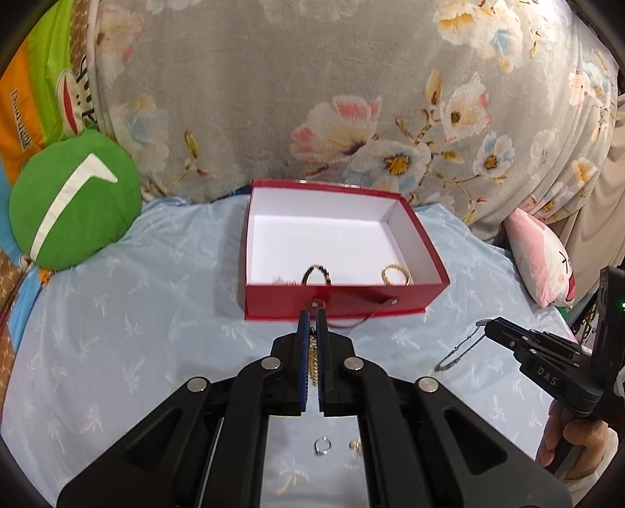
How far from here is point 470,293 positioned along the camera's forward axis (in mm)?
483

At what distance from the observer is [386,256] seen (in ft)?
1.62

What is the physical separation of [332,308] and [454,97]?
1.710 ft

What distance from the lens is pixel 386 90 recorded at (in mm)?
382

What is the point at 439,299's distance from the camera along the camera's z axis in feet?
1.48

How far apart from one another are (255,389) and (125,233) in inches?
22.48

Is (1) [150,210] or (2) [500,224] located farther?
(2) [500,224]

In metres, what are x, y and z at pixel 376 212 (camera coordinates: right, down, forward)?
(0.150, -0.097, 0.543)

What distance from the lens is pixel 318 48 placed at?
30.9cm

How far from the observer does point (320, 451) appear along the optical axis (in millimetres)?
214

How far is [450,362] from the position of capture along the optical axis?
13.17 inches

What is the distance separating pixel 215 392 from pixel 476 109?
674 mm

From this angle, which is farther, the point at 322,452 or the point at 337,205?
the point at 337,205

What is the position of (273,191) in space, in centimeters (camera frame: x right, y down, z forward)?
(-7.8, -12.5, 46.5)

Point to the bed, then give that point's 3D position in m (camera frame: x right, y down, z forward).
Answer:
[156,335], at (-0.230, 0.121, 0.285)

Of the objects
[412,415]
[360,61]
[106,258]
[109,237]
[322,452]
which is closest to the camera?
[412,415]

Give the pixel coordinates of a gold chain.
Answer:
(313, 361)

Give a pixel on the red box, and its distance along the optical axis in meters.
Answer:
(344, 299), 0.335 meters

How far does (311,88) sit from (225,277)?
382 mm

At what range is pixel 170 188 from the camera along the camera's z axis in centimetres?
50.7
